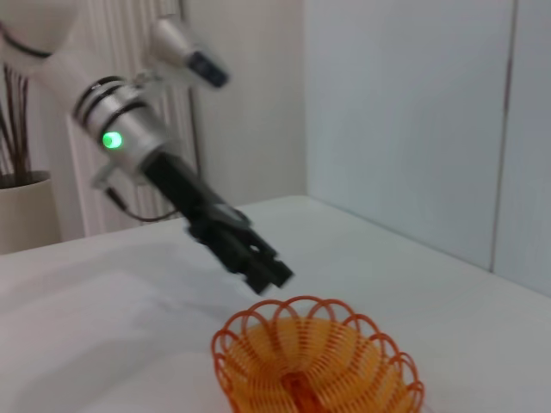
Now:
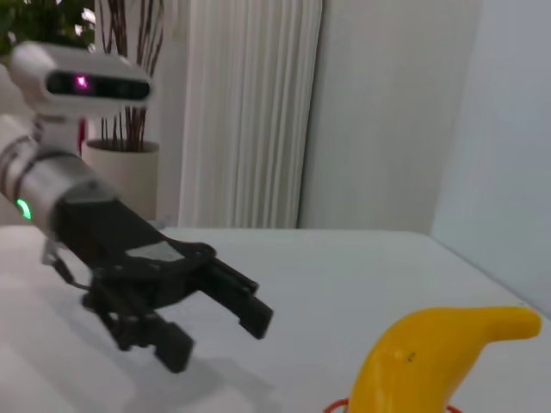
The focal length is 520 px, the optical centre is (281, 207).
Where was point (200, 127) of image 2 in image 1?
[87, 146]
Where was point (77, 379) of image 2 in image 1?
[33, 362]
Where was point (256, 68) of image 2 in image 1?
[130, 78]
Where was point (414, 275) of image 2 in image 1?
[297, 228]
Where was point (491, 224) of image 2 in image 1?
[347, 173]
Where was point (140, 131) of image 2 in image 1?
[26, 162]
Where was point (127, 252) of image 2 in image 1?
moved
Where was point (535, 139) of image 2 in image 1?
[361, 100]
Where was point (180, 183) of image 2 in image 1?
[80, 204]
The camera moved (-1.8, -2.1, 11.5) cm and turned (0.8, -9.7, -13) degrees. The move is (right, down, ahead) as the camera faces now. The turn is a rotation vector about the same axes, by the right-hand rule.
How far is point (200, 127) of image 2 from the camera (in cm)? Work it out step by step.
Same point in image 1: (87, 146)
Lens distortion: small
With the camera's turn undone = (87, 146) rotated by (-0.8, 9.7, 13) degrees = (198, 125)
Shift in x = 198 - 200 = -2 px, too small to triangulate
Depth by eye ≈ 166.5 cm
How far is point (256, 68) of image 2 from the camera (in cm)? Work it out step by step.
Same point in image 1: (130, 78)
Lens distortion: small
With the camera's turn undone = (130, 78) rotated by (-0.8, 9.7, 13) degrees = (252, 69)
Shift in x = 252 - 256 = -4 px, too small to triangulate
Depth by eye ≈ 163.8 cm
